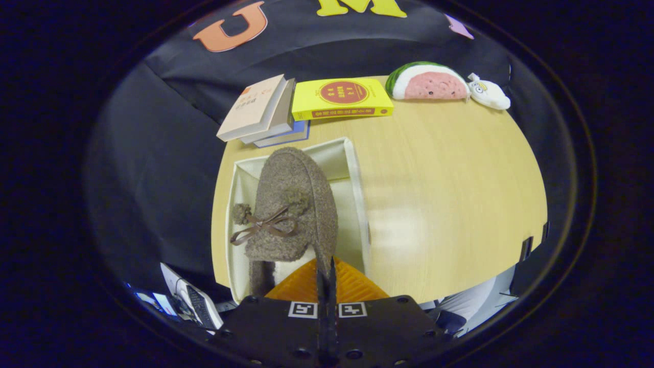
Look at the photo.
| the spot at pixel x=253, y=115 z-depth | 14 inches |
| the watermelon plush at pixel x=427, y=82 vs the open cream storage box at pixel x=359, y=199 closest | the open cream storage box |
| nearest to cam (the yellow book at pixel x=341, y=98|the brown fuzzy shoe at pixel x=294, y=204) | the brown fuzzy shoe |
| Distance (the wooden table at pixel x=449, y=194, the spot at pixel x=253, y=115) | 20 inches |
